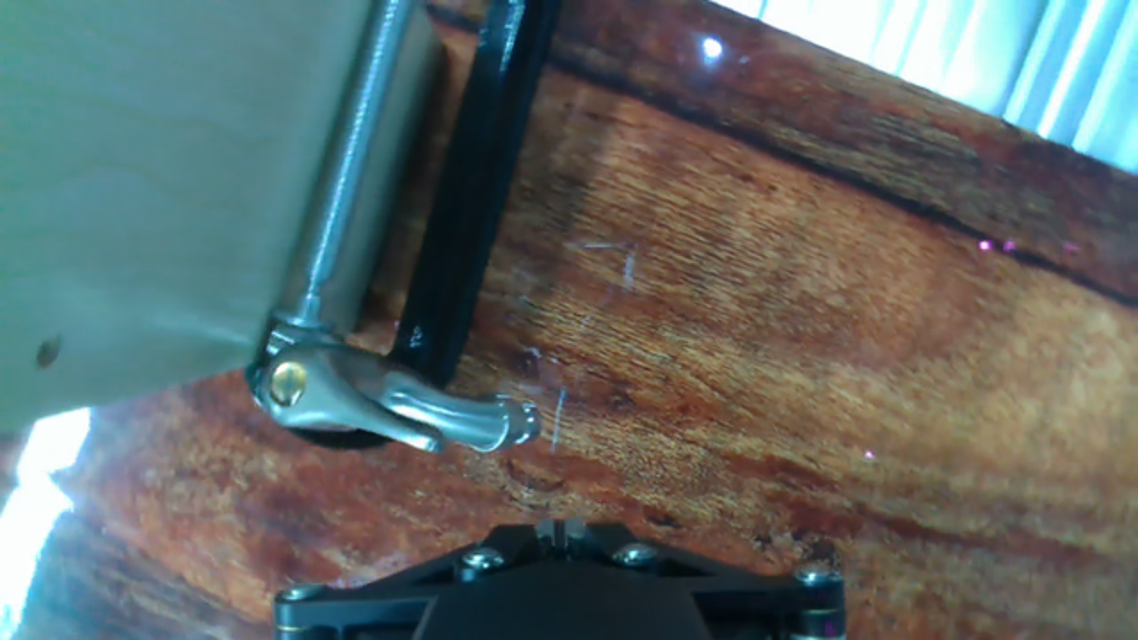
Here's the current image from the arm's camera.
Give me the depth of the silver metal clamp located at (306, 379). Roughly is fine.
Roughly 26 cm
